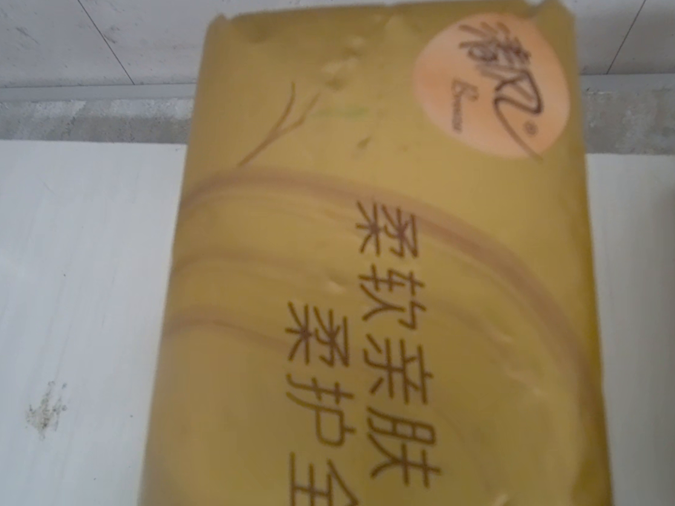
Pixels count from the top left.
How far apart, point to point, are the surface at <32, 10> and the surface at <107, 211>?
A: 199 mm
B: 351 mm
A
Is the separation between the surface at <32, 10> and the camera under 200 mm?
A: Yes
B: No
B
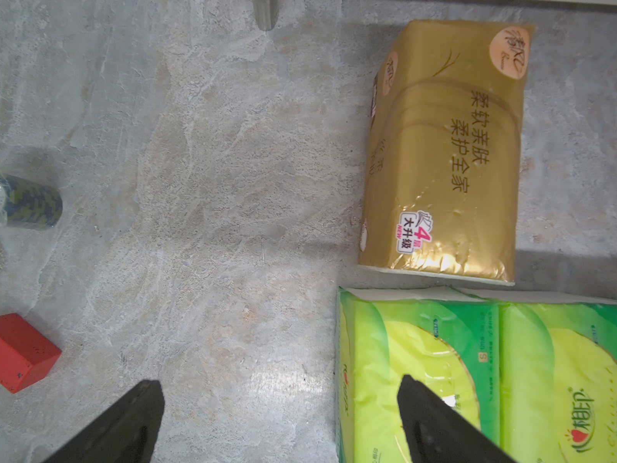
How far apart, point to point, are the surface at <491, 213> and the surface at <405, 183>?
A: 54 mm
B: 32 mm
A
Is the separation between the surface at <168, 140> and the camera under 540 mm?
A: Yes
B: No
A
